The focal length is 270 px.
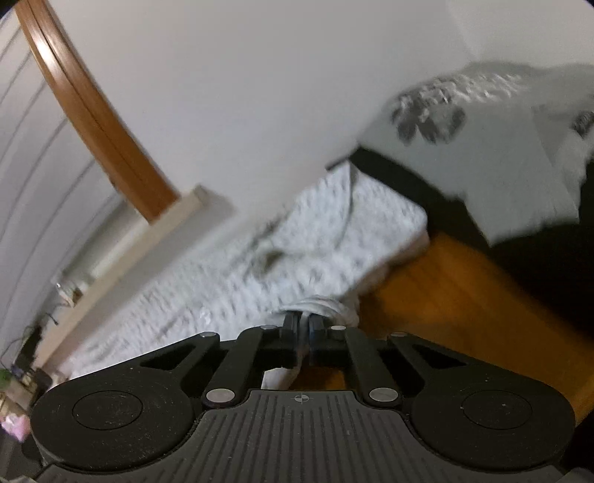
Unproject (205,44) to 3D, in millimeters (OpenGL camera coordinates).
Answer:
(-148, 302, -320)

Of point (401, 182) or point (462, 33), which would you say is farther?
point (462, 33)

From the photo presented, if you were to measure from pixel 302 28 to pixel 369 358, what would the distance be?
0.449 m

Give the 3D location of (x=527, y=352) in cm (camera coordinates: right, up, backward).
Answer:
(11.1, -5.3, -9.9)

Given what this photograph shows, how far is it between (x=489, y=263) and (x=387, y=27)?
1.383 feet

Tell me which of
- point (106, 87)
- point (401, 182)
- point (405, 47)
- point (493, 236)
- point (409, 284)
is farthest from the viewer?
point (405, 47)

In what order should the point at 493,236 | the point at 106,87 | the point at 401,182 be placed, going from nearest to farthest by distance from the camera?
the point at 493,236, the point at 401,182, the point at 106,87

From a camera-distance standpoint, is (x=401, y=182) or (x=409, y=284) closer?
(x=409, y=284)

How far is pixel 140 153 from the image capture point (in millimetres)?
364

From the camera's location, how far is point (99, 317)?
18.96 inches

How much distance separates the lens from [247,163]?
16.26 inches

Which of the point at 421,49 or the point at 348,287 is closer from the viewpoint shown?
the point at 348,287

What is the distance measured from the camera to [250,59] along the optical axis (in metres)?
0.345

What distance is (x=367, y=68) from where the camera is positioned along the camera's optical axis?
0.375 m

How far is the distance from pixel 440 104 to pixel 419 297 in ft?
0.774

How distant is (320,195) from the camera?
0.340 metres

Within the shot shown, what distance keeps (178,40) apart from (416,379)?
1.567 feet

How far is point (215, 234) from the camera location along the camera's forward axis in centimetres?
45.2

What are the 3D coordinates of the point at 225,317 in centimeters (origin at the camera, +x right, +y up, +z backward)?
(-8.0, -7.1, -26.8)

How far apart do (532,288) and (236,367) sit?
153 mm

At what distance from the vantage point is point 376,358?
0.244ft

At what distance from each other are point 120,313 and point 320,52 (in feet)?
2.016

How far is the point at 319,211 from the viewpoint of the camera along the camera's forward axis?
0.318 metres
